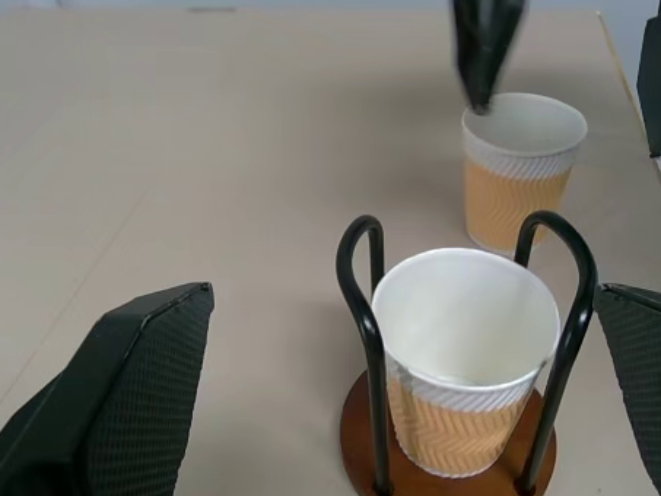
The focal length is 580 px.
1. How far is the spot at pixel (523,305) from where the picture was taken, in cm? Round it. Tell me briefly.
Seen from the camera, the spot at pixel (523,305) lies at a depth of 24 centimetres.
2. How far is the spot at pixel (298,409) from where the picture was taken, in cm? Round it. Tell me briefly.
Seen from the camera, the spot at pixel (298,409) lies at a depth of 30 centimetres.
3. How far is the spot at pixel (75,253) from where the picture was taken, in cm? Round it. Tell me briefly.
Seen from the camera, the spot at pixel (75,253) lies at a depth of 41 centimetres.
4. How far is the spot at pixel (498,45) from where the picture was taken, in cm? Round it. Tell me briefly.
Seen from the camera, the spot at pixel (498,45) lies at a depth of 16 centimetres.
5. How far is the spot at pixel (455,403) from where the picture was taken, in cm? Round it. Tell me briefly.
Seen from the camera, the spot at pixel (455,403) lies at a depth of 21 centimetres.
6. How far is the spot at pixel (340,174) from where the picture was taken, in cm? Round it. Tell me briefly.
Seen from the camera, the spot at pixel (340,174) lies at a depth of 45 centimetres.
